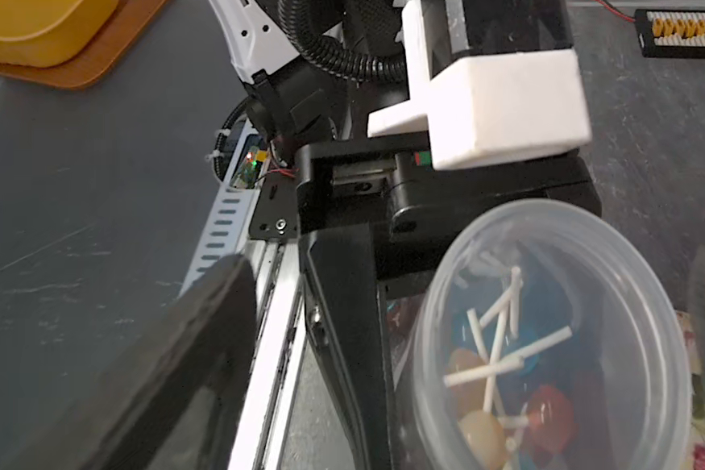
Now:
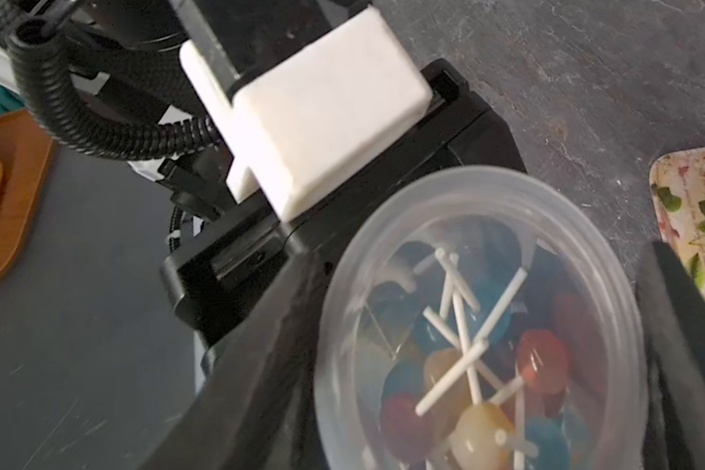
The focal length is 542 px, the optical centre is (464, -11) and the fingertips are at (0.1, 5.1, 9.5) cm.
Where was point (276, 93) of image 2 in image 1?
[487, 74]
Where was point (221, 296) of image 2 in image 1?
[327, 198]
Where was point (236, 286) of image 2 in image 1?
[336, 198]
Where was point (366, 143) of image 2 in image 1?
[530, 146]
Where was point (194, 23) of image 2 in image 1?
out of view
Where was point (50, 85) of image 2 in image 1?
out of view
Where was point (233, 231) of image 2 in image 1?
[360, 155]
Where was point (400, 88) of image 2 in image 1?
[572, 121]
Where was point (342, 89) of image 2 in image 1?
[530, 98]
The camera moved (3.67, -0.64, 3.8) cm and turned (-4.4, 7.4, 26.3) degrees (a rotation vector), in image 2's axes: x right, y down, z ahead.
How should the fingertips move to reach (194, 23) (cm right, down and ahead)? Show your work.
Same point in image 1: out of view, so can't triangulate
Estimated depth ≈ 9.8 cm
Right of the camera = (x − centre x) × depth ÷ focal length = (194 − 464) × 9.8 ÷ 542 = -4.9 cm
Down from the camera = (y − centre y) × depth ÷ focal length = (23 − (-11)) × 9.8 ÷ 542 = 0.6 cm
From the fingertips = (right, down, depth) − fingertips = (-4.9, 0.6, 9.8) − (0.1, 5.1, 9.5) = (-5.0, -4.5, 0.3) cm
Between the fingers? no
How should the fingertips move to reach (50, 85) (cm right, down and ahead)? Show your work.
Same point in image 1: out of view, so can't triangulate
Estimated depth ≈ 12.8 cm
Right of the camera ≈ -9.8 cm
Down from the camera ≈ 2.1 cm
From the fingertips = (right, down, depth) − fingertips = (-9.8, 2.1, 12.8) − (0.1, 5.1, 9.5) = (-9.9, -3.0, 3.3) cm
Between the fingers? no
